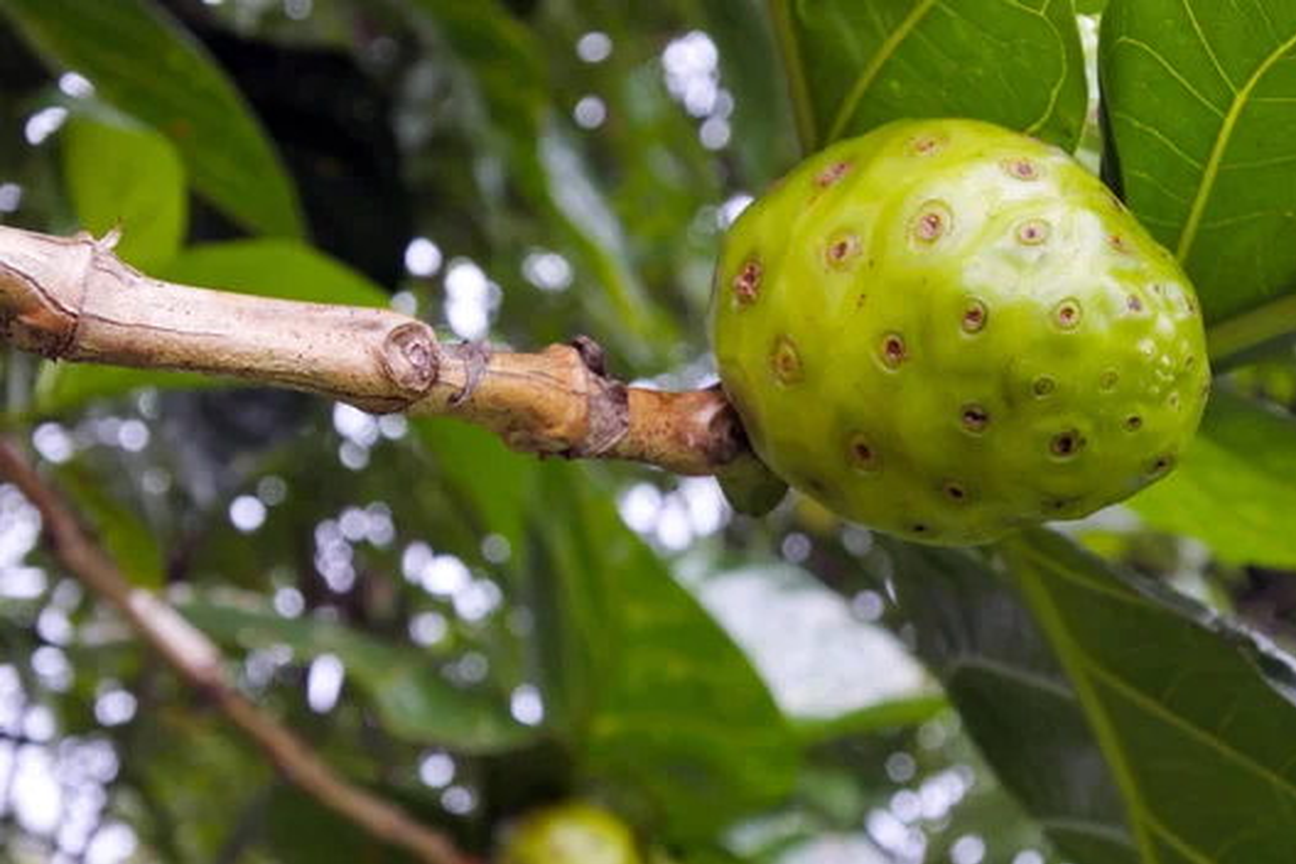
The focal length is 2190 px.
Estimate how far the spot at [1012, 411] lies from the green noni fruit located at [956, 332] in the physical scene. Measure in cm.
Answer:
1.3 cm.
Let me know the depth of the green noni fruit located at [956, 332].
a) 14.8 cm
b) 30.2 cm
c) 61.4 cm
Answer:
b)
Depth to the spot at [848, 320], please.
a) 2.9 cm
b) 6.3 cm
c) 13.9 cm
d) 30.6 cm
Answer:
d)
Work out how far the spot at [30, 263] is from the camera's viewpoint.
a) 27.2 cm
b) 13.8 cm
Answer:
a)
